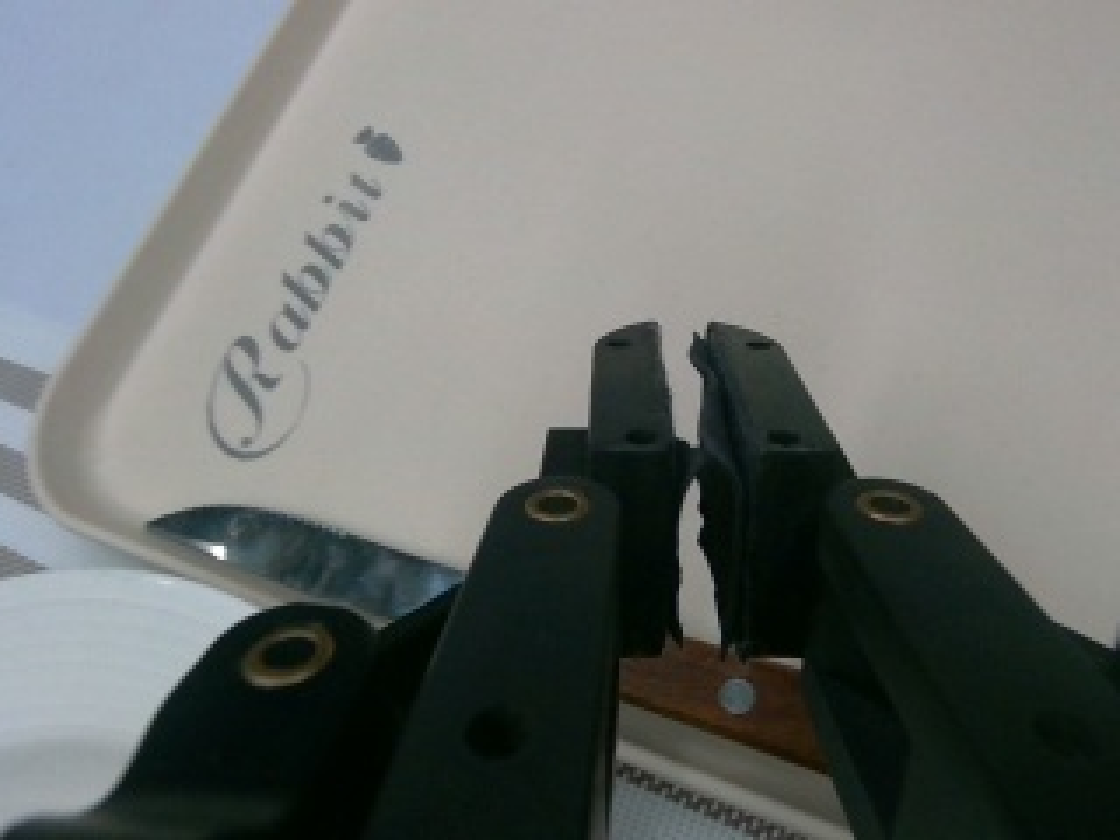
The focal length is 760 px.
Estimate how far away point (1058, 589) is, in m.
0.134
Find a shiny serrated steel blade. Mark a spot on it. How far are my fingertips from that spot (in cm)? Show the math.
Where the fingertips would meet: at (697, 433), depth ≈ 11.2 cm
Shiny serrated steel blade: at (299, 551), depth ≈ 16.8 cm
Ahead = object depth - fingertip depth = 16.8 - 11.2 = 5.6 cm
Right of the fingertips ≈ -8.3 cm
Down from the fingertips ≈ 2.7 cm
Total distance = √(ahead² + right² + down²) = √(5.6² + (-8.3)² + 2.7²) = 10.4 cm
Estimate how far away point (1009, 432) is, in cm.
14.7
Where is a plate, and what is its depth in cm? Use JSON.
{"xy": [40, 663], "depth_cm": 14.2}
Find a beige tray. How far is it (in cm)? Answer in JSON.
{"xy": [988, 194], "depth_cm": 16.7}
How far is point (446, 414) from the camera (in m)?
0.178
